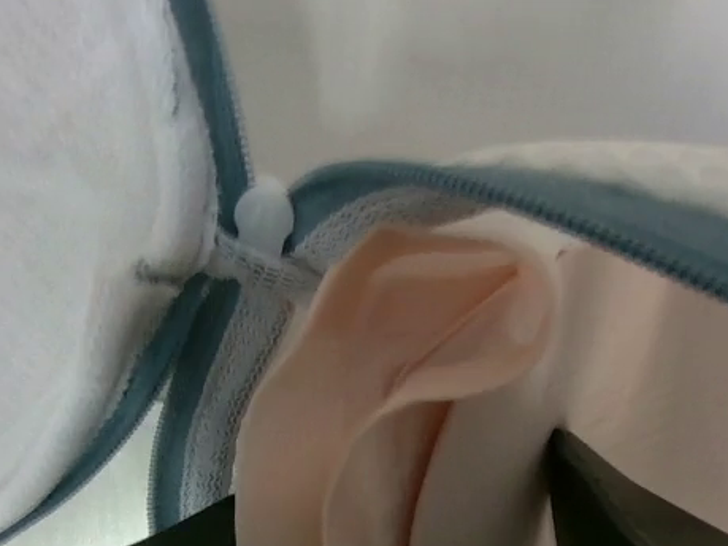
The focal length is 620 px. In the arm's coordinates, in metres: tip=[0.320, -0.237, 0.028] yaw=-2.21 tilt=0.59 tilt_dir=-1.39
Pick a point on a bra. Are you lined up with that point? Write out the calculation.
Bra: at (455, 359)
Going straight down, the gripper lands at: (443, 447)
Gap right in the picture ≈ -0.011 m
Gap up in the picture ≈ 0.038 m
Picture right, in the arm's axes = (cos(yaw), sin(yaw)) = (cos(-2.21), sin(-2.21)) = (-0.597, -0.803)
Picture up, in the arm's axes = (-sin(yaw), cos(yaw)) = (0.803, -0.597)
Move = gap right × picture right + gap up × picture up = -0.011 × (-0.597, -0.803) + 0.038 × (0.803, -0.597) = (0.037, -0.014) m
New position = tip + move = (0.320, -0.237) + (0.037, -0.014) = (0.357, -0.251) m
Distance to move = √(0.037² + (-0.014)²) = 0.040 m
Lined up (within 0.02 m)? 0.040 ≥ 0.02, so no
